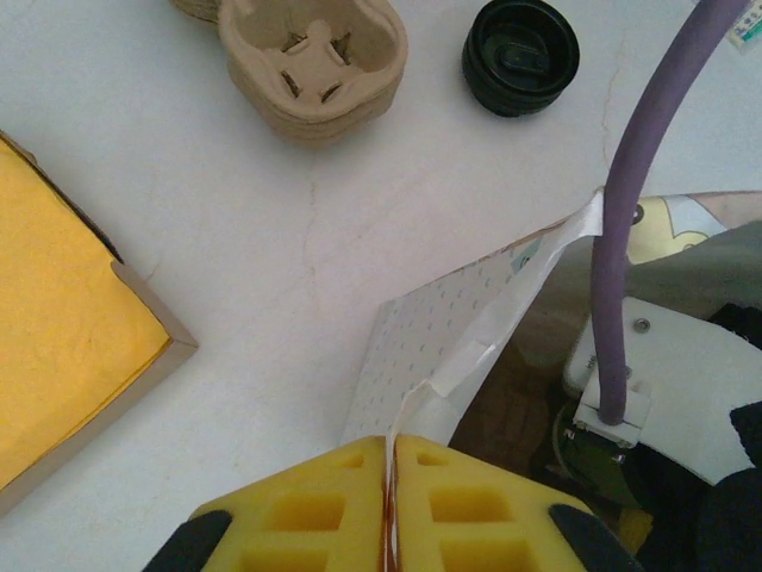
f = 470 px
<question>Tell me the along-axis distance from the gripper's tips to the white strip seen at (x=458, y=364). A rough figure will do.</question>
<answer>17 mm.</answer>
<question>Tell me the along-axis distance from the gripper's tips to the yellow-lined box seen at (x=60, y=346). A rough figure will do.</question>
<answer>172 mm.</answer>
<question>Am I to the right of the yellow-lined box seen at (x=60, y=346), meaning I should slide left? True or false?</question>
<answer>True.</answer>
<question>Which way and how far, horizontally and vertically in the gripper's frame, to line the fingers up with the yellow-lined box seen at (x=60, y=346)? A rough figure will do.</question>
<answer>Left: 203 mm and down: 87 mm.</answer>
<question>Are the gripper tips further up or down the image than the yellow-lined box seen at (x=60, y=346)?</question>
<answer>Down.</answer>
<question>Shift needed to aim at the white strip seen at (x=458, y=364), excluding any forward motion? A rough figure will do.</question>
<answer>Right: 16 mm and up: 11 mm.</answer>
